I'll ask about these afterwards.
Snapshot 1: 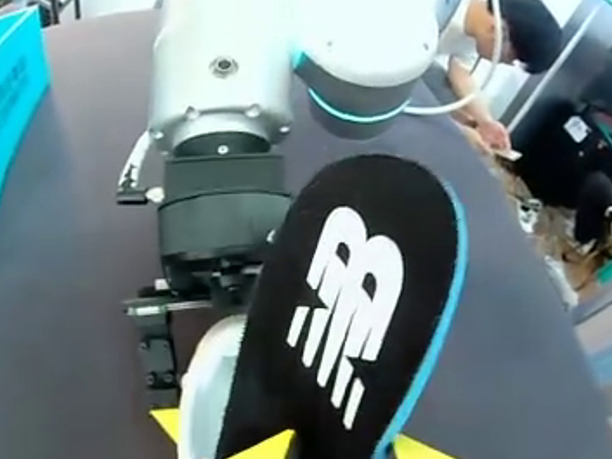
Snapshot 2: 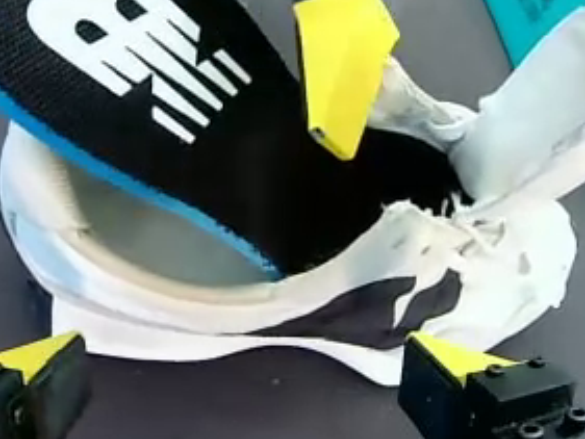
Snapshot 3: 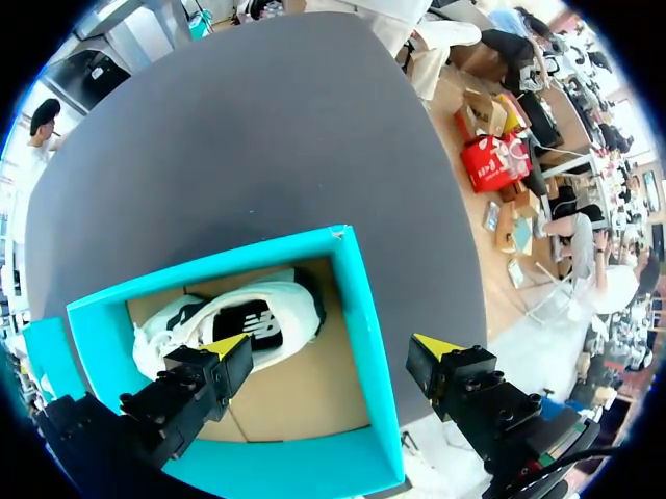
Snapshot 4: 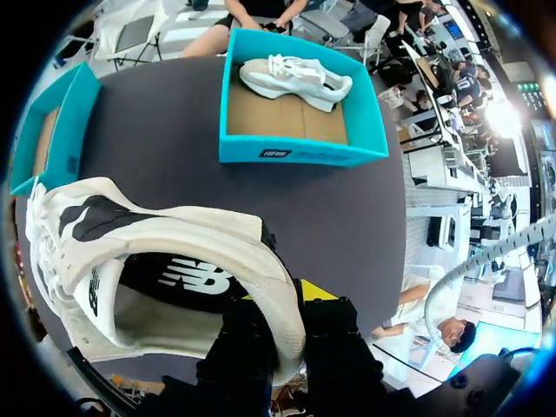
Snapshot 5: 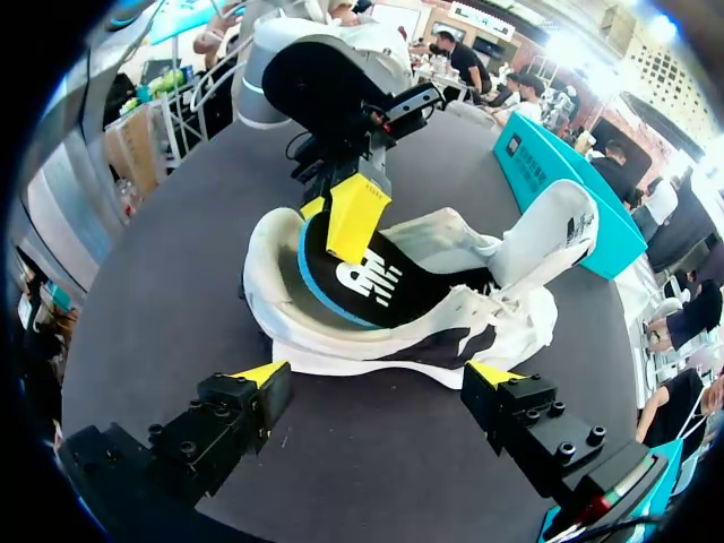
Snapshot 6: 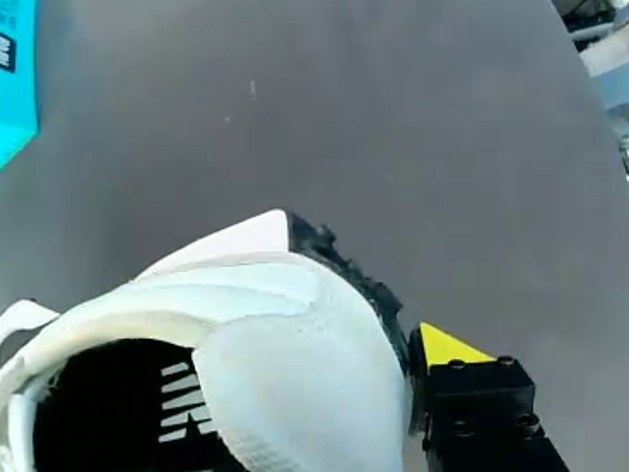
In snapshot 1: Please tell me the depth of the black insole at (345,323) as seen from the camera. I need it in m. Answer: roughly 0.101m
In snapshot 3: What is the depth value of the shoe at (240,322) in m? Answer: roughly 0.227m
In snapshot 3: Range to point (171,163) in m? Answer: roughly 0.269m
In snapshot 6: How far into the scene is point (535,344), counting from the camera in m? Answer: roughly 0.326m
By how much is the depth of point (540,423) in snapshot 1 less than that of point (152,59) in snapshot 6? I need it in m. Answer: 0.069m
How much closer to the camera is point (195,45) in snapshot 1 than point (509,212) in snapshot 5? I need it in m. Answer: 0.172m
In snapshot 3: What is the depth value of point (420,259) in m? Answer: roughly 0.297m
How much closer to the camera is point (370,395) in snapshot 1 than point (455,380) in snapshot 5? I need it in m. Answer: 0.093m
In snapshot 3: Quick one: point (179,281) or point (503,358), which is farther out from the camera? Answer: point (503,358)
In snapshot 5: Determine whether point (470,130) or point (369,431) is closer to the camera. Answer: point (369,431)
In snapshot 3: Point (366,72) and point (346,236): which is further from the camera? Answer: point (366,72)
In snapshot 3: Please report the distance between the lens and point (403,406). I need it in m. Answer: roughly 0.283m
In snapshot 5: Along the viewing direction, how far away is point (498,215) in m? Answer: roughly 0.353m
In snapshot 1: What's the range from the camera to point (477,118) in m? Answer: roughly 1.150m
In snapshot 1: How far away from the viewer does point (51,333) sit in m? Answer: roughly 0.241m
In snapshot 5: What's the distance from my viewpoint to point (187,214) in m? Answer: roughly 0.233m
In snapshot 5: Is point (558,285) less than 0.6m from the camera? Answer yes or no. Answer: yes
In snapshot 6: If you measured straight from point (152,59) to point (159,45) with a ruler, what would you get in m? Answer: roughly 0.017m
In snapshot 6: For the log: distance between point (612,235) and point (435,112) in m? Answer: roughly 0.252m
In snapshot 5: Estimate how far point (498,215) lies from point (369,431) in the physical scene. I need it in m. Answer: roughly 0.362m
